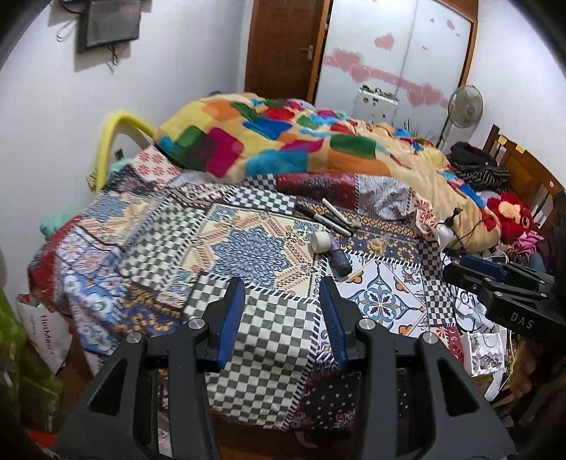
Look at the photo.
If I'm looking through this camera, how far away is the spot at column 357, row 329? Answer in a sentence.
It's roughly 7 centimeters from the lens.
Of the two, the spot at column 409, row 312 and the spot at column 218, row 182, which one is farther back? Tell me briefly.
Farther: the spot at column 218, row 182
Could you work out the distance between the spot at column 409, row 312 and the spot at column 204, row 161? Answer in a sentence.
My estimate is 67 centimeters.
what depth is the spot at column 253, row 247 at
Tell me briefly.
Somewhere near 38 centimeters.
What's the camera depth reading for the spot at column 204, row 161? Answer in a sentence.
I'd estimate 64 centimeters.
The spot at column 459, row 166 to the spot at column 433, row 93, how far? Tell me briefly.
roughly 119 centimeters
